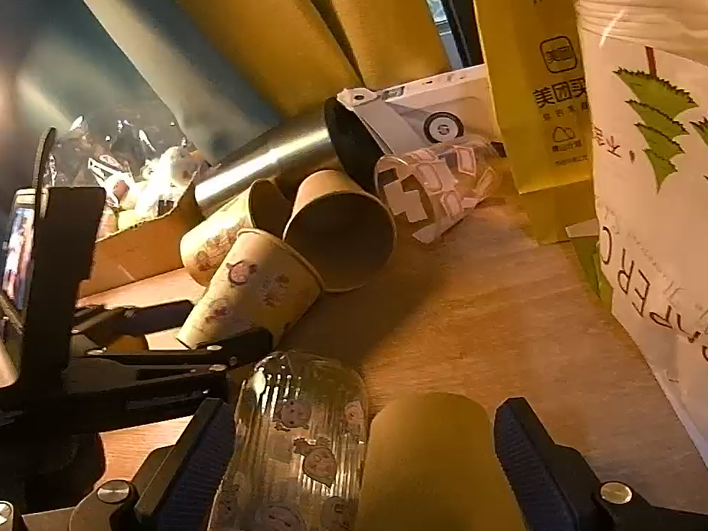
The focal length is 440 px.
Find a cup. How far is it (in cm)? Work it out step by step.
Position in the image: (265, 286)
Edge pixels: (211, 279), (288, 326)
Apparent size = √((288 − 211)² + (326 − 279)²) = 90 px
Actual size ≈ 5.7 cm
Depth = focal length × actual size ÷ apparent size = 440 × 5.7 ÷ 90 = 27.9 cm
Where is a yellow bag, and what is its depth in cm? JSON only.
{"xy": [524, 5], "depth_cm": 17.4}
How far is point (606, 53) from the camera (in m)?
0.123
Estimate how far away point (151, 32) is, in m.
0.298
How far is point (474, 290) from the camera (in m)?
0.263
